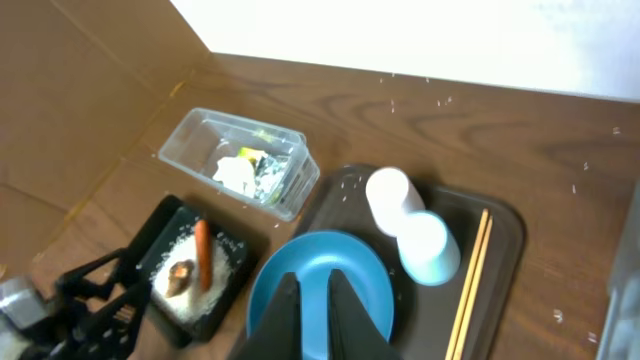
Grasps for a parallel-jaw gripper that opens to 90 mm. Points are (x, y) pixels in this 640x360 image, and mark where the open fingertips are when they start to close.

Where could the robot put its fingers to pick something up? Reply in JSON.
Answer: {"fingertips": [[392, 260], [460, 236]]}

